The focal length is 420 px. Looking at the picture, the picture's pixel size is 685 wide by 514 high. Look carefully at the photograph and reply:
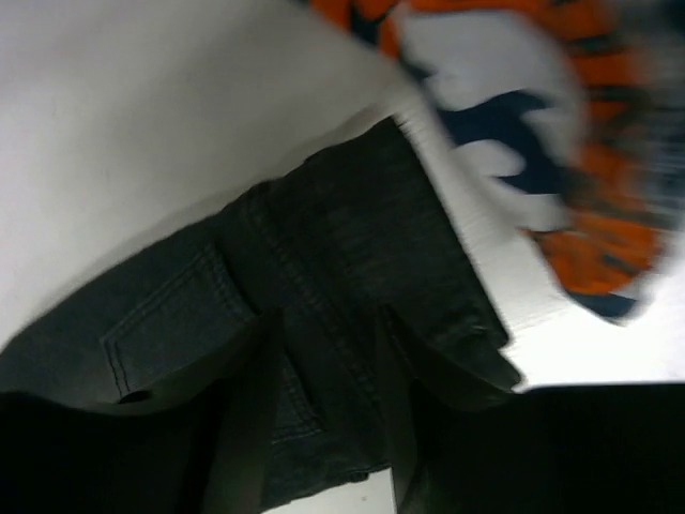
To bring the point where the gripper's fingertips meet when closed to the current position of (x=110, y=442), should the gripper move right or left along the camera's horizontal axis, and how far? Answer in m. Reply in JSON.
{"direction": "left", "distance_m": 0.020}

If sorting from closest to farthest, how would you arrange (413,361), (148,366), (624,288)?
1. (413,361)
2. (624,288)
3. (148,366)

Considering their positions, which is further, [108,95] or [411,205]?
[108,95]

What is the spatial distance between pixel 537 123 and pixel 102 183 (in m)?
0.275

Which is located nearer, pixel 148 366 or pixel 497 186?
pixel 497 186

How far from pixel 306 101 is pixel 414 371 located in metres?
0.208

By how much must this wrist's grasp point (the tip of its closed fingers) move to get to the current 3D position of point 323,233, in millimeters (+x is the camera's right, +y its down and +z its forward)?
(-6, -33, 70)

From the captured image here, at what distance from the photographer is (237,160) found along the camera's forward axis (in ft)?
0.875

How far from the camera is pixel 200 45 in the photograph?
260 mm

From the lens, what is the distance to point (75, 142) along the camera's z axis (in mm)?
286

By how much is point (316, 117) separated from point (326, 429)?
0.602 feet

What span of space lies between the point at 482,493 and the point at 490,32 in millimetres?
116

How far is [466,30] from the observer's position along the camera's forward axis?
0.394 feet

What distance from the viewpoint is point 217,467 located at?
2.84 inches

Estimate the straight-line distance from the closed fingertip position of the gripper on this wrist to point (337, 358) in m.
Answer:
0.088

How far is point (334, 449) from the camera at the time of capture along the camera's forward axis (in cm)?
24.2

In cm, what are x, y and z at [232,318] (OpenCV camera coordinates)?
(-6.3, 3.3, 23.9)

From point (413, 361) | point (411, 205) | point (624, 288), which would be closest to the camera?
point (413, 361)

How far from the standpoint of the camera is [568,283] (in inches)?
6.63

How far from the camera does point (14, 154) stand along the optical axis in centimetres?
29.6

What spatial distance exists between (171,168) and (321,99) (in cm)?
10.8

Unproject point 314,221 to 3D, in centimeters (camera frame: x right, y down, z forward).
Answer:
(-1.6, -2.0, 21.9)

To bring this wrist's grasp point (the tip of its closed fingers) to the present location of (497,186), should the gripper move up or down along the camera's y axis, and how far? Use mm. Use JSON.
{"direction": "up", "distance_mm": 49}

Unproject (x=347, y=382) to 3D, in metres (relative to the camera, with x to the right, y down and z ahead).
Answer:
(0.001, 0.068, 0.233)

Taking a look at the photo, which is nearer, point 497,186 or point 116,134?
point 497,186

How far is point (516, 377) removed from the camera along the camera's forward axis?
212 mm

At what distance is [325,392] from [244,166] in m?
0.146
